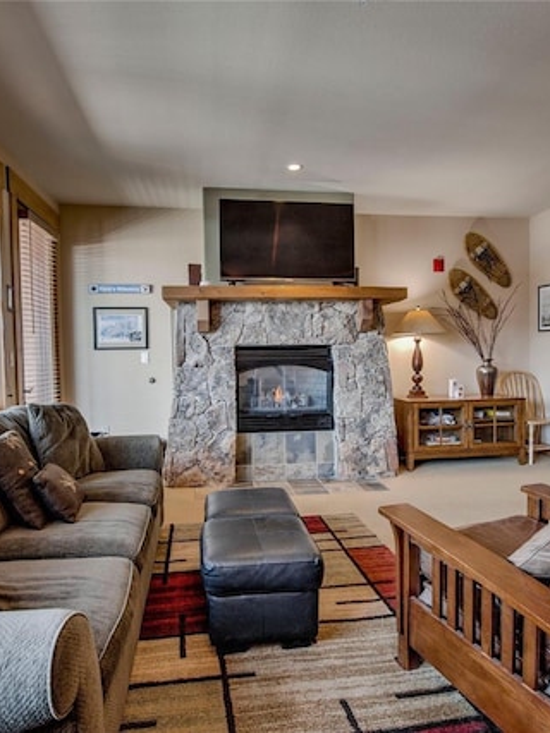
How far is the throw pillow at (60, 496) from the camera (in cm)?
211.5
